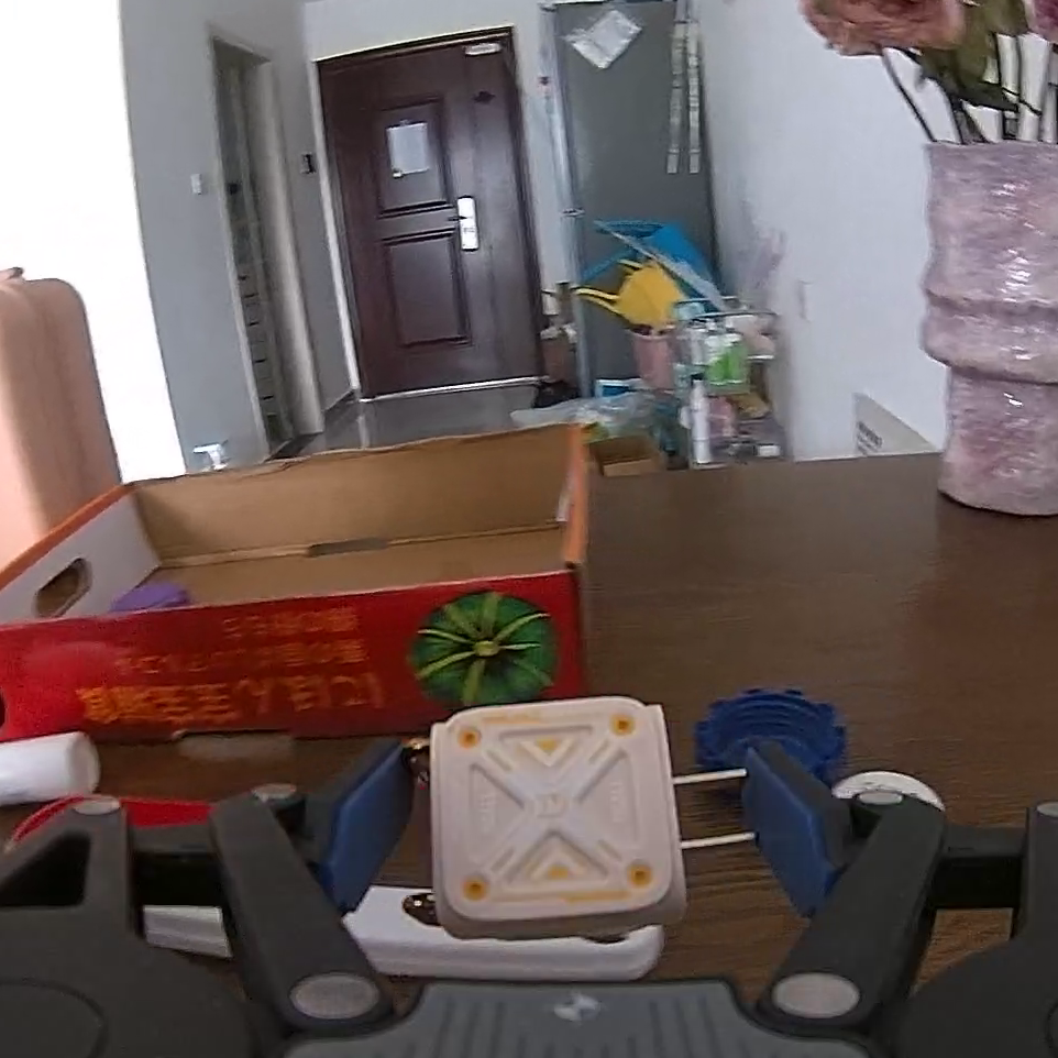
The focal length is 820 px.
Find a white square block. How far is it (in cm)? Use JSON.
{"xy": [550, 815], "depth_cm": 12.2}
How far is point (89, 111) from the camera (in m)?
2.125
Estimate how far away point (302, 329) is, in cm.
385.1
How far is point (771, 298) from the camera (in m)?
2.076
